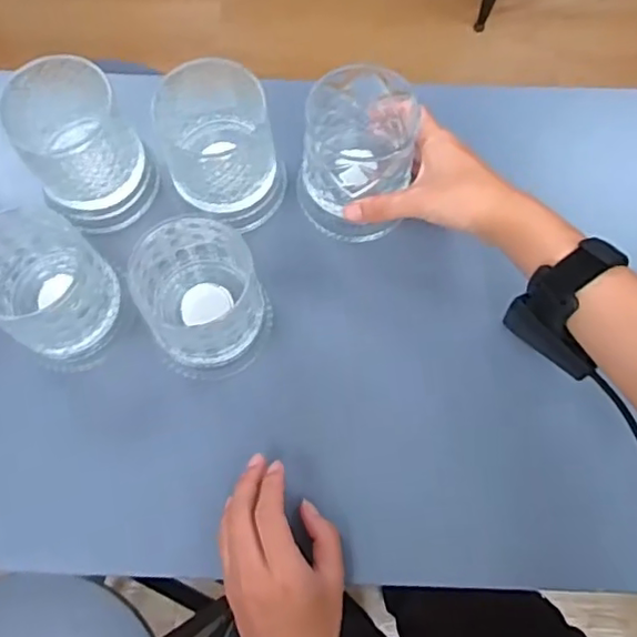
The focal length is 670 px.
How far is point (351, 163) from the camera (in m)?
0.447
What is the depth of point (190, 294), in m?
0.424
